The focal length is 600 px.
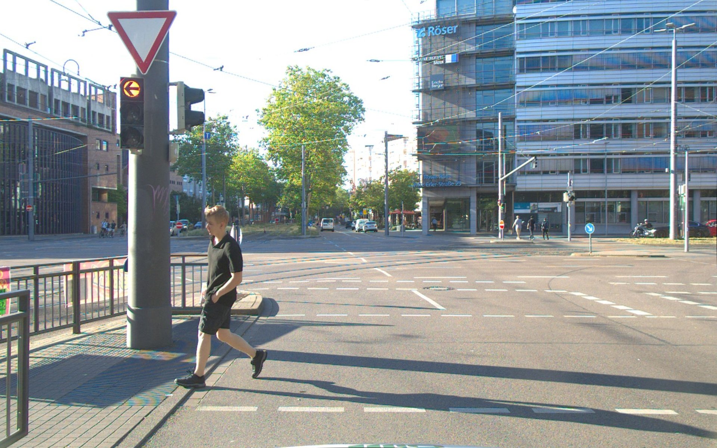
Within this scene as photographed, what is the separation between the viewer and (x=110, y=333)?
836cm

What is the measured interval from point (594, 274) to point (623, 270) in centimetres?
163

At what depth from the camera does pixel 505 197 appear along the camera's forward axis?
67.4 meters

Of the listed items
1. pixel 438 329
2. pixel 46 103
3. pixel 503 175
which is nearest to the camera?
pixel 438 329

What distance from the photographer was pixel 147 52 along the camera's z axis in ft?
23.8

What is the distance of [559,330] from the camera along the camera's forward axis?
28.9 ft

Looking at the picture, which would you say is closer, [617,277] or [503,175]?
[617,277]

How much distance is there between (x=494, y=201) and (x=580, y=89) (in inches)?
581

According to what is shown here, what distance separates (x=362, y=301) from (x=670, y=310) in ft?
18.6

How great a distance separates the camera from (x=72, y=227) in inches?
2946

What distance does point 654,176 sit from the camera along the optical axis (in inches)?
2320

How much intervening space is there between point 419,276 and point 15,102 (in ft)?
223

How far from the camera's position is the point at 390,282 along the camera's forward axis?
612 inches

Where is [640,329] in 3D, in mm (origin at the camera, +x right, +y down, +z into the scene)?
(4100, 1540, 8944)

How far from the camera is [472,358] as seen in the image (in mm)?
6940

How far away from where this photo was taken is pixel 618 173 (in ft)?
194

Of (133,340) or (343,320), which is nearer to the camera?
(133,340)

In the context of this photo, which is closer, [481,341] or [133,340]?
[133,340]

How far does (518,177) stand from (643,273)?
43.5m

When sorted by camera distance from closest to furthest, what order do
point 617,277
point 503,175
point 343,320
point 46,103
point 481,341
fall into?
1. point 481,341
2. point 343,320
3. point 617,277
4. point 503,175
5. point 46,103

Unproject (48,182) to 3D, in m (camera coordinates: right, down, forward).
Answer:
(-31.39, -3.59, 59.86)

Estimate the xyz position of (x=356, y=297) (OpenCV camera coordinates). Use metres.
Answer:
(-0.16, 1.51, 12.38)

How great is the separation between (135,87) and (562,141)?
57527 mm
